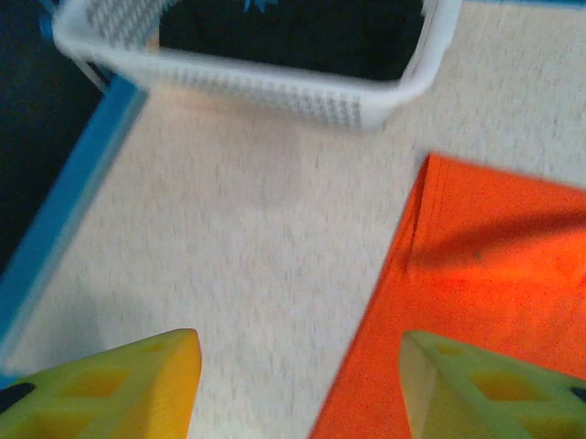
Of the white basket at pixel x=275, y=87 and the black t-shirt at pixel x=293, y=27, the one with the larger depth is the black t-shirt.
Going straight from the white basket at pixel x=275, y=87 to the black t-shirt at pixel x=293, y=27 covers 10.1 centimeters.
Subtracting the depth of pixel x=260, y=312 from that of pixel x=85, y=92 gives 10.9 centimeters.
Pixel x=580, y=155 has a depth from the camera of 31.6 centimeters.
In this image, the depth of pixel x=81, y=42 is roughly 32.6 centimeters.
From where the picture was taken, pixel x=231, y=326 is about 31.1 centimeters away.
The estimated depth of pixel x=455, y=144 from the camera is 33.9 centimeters.
